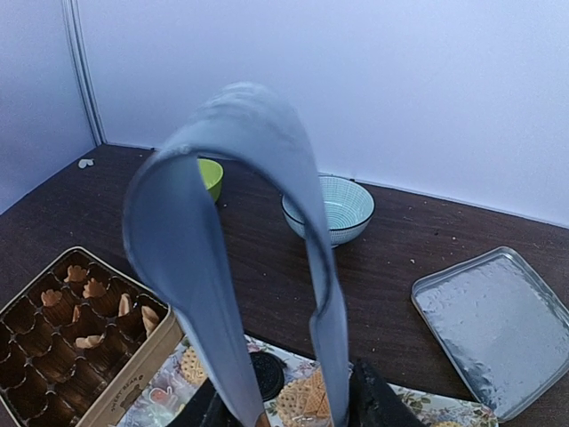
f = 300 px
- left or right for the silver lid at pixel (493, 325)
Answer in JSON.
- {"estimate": "right"}
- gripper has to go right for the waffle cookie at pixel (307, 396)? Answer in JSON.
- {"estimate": true}
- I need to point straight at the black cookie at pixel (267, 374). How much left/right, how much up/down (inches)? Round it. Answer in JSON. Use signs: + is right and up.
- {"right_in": -1, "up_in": -5}
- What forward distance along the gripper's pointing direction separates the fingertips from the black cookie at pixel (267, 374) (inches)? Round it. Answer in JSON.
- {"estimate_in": 4}
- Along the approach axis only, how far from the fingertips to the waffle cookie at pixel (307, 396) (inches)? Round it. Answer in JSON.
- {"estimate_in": 3}
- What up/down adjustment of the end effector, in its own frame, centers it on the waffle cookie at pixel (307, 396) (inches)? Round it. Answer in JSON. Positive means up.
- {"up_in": -5}
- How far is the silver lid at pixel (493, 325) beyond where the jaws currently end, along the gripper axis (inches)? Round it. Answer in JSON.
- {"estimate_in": 5}
